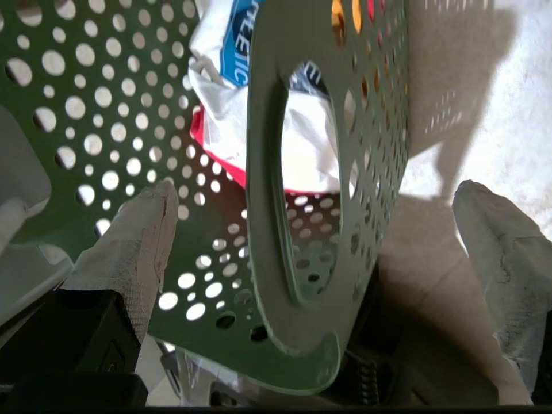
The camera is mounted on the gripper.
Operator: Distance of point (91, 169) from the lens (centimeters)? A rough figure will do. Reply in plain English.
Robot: Point (91, 169) has a depth from the camera of 36 centimeters.
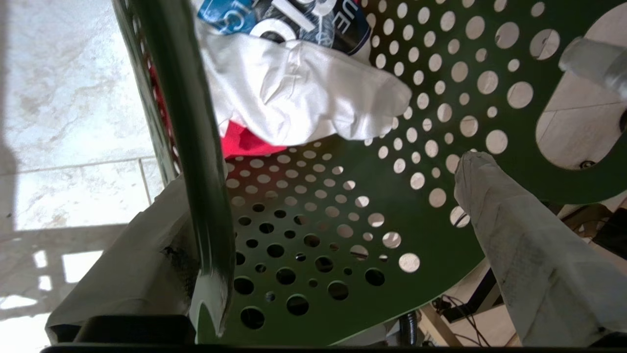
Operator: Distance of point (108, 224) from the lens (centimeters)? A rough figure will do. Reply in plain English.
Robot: Point (108, 224) has a depth from the camera of 50 centimeters.
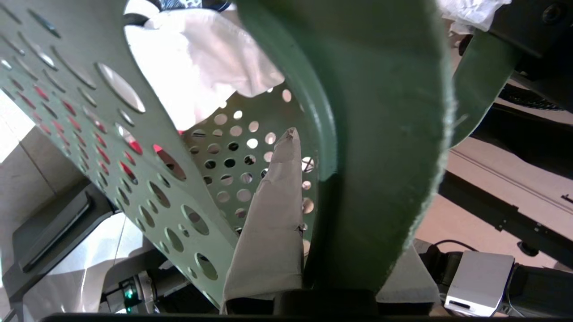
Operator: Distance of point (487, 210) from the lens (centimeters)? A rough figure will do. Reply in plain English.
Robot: Point (487, 210) has a depth from the camera of 75 centimeters.
